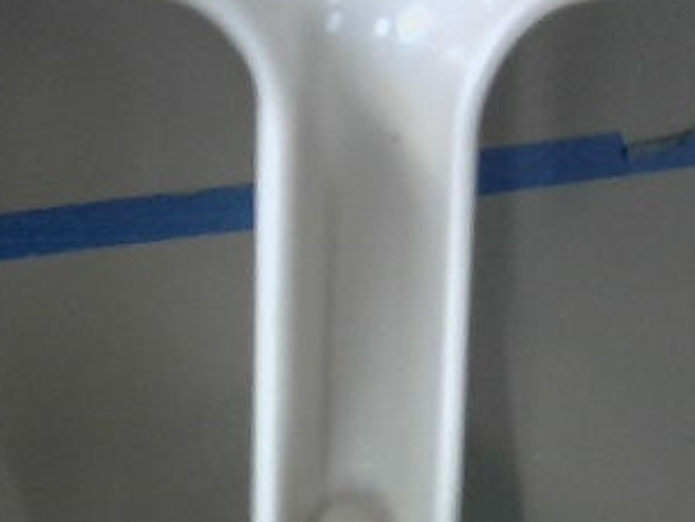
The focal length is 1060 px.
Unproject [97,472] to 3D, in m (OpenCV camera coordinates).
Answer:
(-0.054, 0.046, 0.226)

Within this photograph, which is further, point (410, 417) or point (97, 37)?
point (97, 37)

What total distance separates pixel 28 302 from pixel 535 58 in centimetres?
11.3

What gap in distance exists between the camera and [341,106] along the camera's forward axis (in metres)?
0.177

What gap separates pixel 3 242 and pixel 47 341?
0.022 metres

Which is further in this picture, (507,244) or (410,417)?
(507,244)

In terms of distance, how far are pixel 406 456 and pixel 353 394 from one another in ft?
0.046

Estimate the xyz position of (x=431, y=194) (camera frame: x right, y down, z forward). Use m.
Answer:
(0.014, -0.011, 0.179)

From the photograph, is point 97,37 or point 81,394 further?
point 81,394

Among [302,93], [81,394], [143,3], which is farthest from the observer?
[81,394]

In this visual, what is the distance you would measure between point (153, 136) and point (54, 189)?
0.072 ft

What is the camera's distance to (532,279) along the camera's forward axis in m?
0.232

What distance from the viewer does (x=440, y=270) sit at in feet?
0.590

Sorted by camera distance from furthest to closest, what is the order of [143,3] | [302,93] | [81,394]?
[81,394] > [143,3] > [302,93]

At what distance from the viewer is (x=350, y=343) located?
0.180 meters

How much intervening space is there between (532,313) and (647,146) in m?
0.042

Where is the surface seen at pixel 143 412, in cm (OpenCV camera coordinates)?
(-4.3, 3.2, 22.4)

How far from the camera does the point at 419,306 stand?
0.590ft

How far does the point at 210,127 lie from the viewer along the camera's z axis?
0.210 metres

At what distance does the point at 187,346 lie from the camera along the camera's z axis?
221mm

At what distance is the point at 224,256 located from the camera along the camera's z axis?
0.217 meters

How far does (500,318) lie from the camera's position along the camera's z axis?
0.233m

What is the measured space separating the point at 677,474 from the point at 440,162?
0.390 ft
